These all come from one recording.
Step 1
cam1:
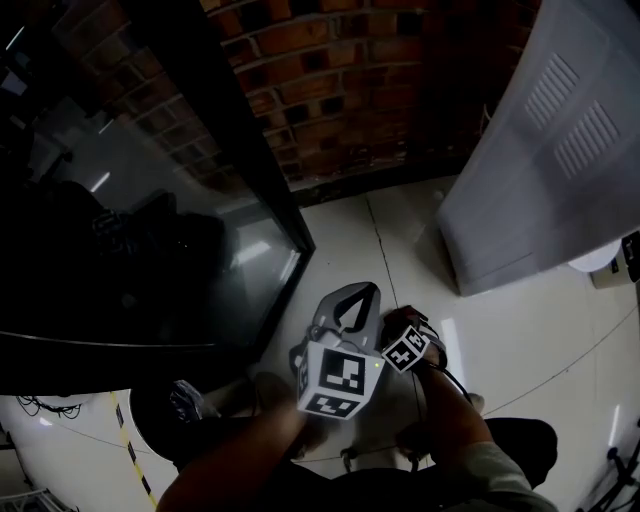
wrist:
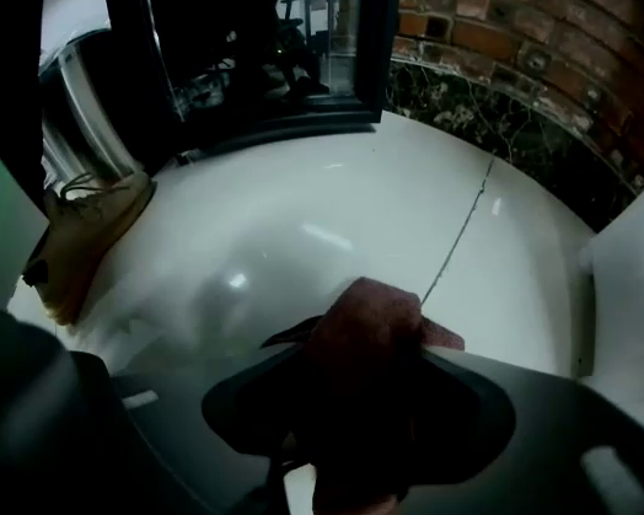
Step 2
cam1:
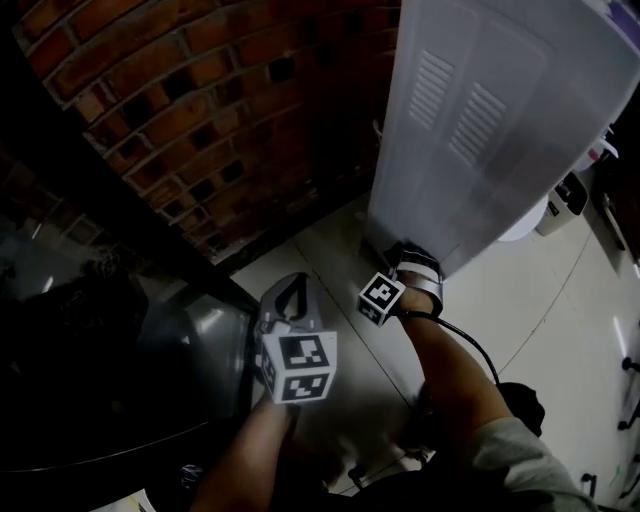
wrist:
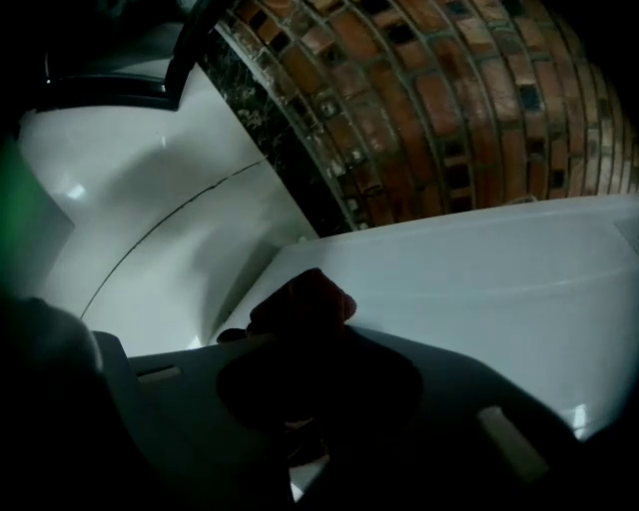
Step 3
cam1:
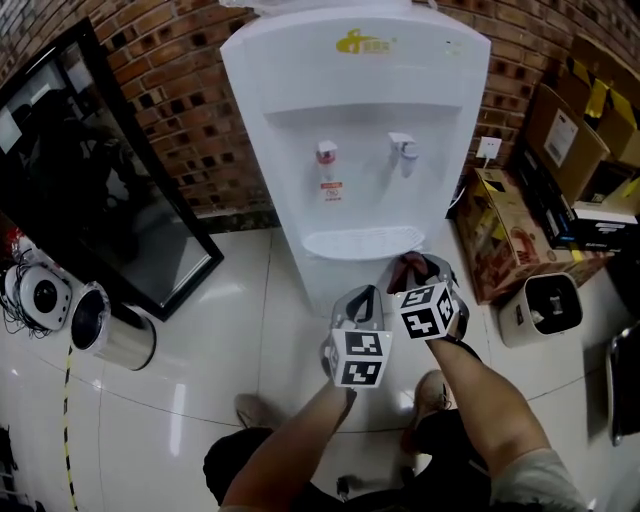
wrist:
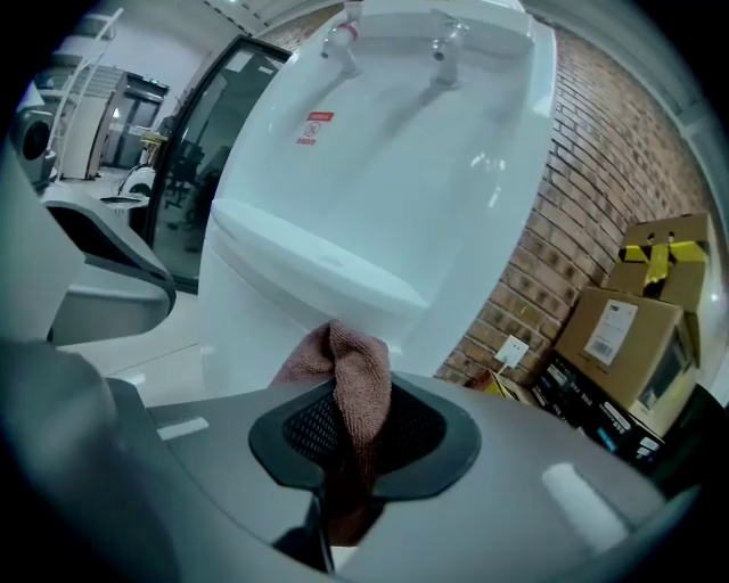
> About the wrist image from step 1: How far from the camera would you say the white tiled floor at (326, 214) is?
185 millimetres
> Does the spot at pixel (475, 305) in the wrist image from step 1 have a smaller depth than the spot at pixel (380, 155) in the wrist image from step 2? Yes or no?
Yes
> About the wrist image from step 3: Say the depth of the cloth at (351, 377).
81 millimetres
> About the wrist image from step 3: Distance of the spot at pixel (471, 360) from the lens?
473 millimetres
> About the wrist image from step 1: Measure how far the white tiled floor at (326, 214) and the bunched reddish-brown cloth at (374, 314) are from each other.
122 millimetres
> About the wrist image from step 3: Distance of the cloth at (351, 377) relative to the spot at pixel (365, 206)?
119 millimetres
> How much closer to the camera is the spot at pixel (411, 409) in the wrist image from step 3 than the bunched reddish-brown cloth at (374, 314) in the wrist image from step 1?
23 millimetres
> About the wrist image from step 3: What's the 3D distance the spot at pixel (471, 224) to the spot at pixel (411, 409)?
104 millimetres
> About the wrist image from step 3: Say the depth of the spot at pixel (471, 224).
90 millimetres
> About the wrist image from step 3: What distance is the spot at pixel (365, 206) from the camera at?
128 millimetres
